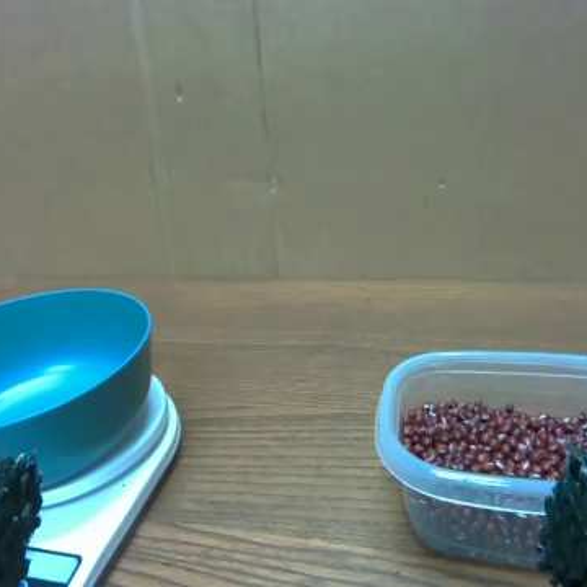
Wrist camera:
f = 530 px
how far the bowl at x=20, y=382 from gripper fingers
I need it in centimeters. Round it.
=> 37 cm
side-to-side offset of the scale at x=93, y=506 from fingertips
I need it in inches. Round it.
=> 5 in left
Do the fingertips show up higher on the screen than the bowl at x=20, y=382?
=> no
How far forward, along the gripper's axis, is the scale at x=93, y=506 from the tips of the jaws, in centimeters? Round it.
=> 16 cm
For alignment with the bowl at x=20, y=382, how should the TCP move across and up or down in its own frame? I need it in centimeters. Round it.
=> 21 cm left, 15 cm down
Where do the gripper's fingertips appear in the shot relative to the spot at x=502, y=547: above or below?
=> above
